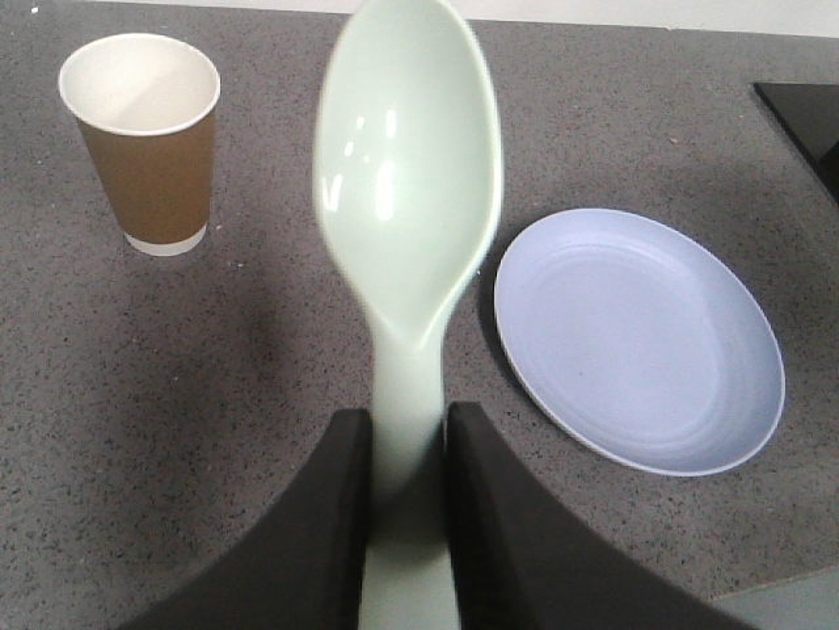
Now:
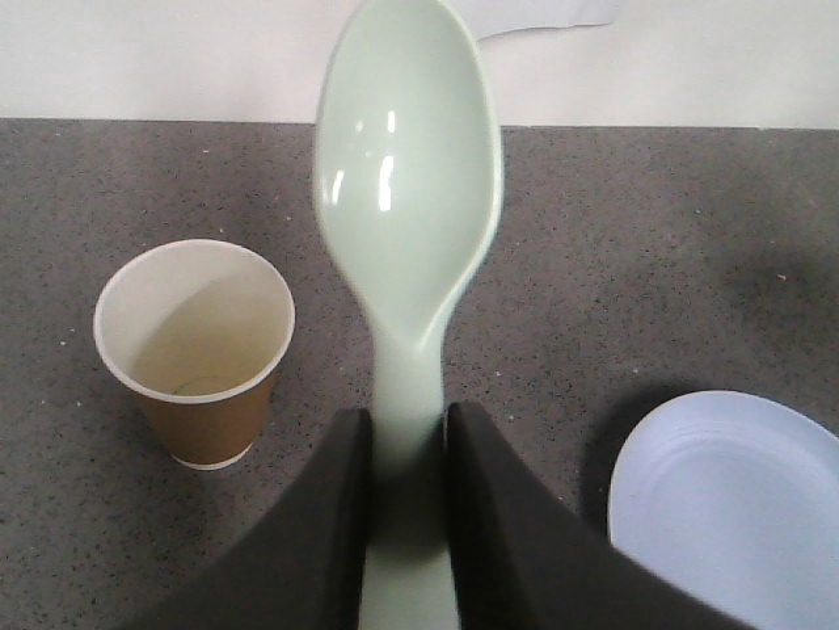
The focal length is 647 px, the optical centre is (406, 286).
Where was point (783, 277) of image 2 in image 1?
[675, 141]
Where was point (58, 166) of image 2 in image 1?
[33, 33]
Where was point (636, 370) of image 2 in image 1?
[535, 203]
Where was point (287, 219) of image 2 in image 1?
[235, 81]
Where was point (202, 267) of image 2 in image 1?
[147, 62]
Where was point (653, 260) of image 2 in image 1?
[560, 124]
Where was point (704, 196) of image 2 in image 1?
[611, 78]
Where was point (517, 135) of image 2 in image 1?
hidden
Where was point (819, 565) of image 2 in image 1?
[680, 341]
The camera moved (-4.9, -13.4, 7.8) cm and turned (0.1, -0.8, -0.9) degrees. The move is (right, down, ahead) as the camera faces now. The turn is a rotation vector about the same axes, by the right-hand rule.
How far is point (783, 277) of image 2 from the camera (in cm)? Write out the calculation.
Same point in image 1: (675, 141)
Lens distortion: small
With the camera's turn undone = (675, 141) rotated by (-0.1, 0.8, 0.9) degrees = (688, 146)
Parallax in y = 146 - 277 = -131 px
Pixels from centre = 146 - 286 = -140 px
Depth = (focal length * move down - pixels from centre * move ahead) / parallax = (647 * (-13.4) - (-140) * 7.8) / (-131) = (-8669.8 - (-1092)) / (-131) = -7577.8 / (-131) = 57.8 cm
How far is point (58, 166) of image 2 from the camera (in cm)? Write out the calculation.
Same point in image 1: (33, 33)
Lens distortion: small
With the camera's turn undone = (33, 33) rotated by (-0.1, 0.8, 0.9) degrees = (49, 31)
Parallax in y = 31 - 166 = -135 px
Pixels from centre = 31 - 286 = -255 px
Depth = (focal length * move down - pixels from centre * move ahead) / parallax = (647 * (-13.4) - (-255) * 7.8) / (-135) = (-8669.8 - (-1989)) / (-135) = -6680.8 / (-135) = 49.5 cm
